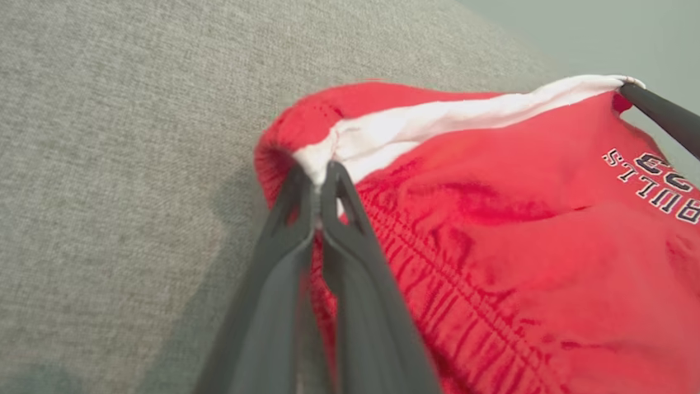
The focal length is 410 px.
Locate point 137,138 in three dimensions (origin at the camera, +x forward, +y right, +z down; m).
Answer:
(0.111, -0.063, -0.017)

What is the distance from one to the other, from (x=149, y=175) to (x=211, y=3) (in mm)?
80

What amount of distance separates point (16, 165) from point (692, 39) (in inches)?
39.47

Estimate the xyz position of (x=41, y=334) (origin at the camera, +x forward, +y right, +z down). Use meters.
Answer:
(0.086, -0.069, 0.032)

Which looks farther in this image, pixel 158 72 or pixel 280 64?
pixel 280 64

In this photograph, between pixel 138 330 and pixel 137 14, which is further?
pixel 137 14

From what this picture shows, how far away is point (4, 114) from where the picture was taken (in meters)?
0.09

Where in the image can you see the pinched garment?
(519, 240)

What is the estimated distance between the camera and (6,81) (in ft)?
0.32

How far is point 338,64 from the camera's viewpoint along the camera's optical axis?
17.3 cm

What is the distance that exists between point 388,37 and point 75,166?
163mm

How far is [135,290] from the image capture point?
0.326ft

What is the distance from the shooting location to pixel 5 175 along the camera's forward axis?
9.0cm

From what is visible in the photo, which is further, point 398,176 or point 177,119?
point 398,176

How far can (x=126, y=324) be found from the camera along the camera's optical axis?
96 millimetres

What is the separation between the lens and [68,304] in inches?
3.55

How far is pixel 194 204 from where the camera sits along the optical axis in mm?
115
